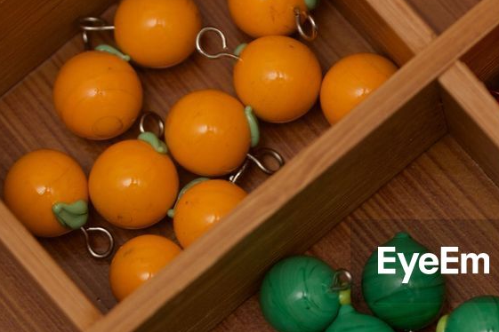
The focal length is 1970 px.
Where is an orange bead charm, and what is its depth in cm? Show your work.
Pixel: (98, 95)
Edges: (93, 51), (102, 139)
Apparent span = √((102 − 93)² + (139 − 51)²) = 88 px
Physical span ≈ 1.3 cm
Depth = focal length × physical span / apparent span = 1970 × 1.3 / 88 = 29.1 cm
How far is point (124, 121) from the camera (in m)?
0.277
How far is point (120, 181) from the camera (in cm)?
27.0
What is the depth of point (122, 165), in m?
0.271
